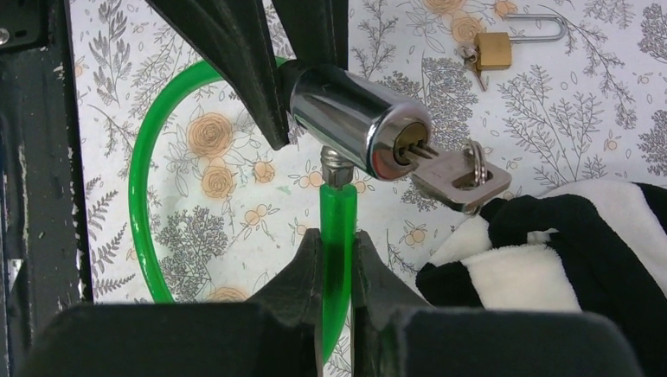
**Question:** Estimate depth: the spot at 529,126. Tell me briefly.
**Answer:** 30.6 centimeters or so.

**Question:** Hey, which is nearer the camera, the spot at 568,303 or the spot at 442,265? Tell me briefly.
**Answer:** The closer one is the spot at 568,303.

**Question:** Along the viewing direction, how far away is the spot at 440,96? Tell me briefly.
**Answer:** The camera is 31.4 centimeters from the spot at 440,96.

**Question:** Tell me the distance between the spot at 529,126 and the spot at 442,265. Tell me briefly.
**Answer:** Close to 14.1 centimeters.

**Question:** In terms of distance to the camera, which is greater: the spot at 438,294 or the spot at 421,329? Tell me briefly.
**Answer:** The more distant is the spot at 438,294.

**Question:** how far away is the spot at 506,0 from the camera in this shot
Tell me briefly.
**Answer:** About 32.3 centimeters from the camera.

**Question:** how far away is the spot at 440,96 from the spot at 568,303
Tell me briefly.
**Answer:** 18.2 centimeters or so.

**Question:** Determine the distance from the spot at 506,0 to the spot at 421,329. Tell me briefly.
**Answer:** Just about 36.5 centimeters.

